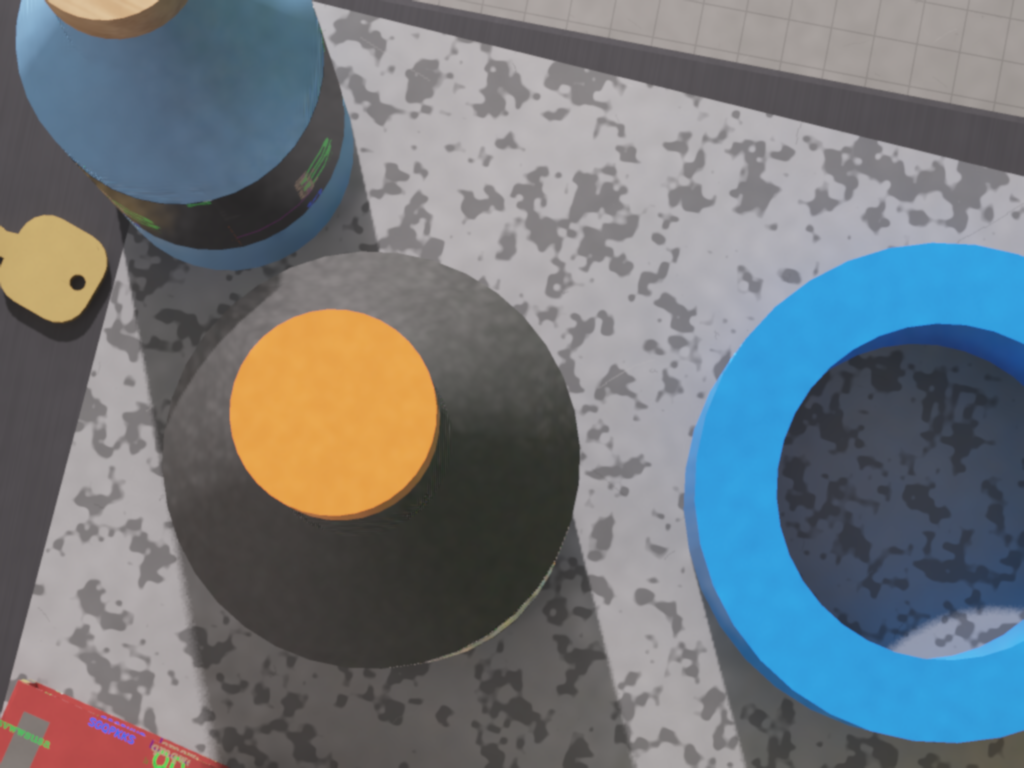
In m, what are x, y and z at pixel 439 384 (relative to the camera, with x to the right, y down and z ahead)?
(-0.012, 0.000, 0.519)

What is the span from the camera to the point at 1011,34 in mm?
1561

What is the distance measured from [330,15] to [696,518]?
15.9cm

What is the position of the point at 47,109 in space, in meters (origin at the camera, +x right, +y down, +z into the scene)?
(-0.091, -0.054, 0.614)

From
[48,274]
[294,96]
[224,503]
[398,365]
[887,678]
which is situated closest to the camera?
[398,365]

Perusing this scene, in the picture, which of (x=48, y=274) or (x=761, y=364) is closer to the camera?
(x=761, y=364)

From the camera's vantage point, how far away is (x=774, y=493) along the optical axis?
705 mm

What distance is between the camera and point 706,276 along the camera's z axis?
2.485ft

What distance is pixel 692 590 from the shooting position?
29.57 inches

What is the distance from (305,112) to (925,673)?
0.193m

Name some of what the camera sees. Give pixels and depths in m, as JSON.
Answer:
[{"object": "bottle", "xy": [372, 461], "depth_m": 0.452}]

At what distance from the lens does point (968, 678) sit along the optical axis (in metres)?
0.701

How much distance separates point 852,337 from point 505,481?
0.189m

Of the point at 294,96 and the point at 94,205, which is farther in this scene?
the point at 94,205

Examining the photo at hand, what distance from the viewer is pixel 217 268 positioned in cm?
75.5

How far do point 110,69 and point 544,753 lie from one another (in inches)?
9.48

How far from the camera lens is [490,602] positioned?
556 millimetres

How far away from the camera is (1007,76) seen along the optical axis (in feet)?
5.114
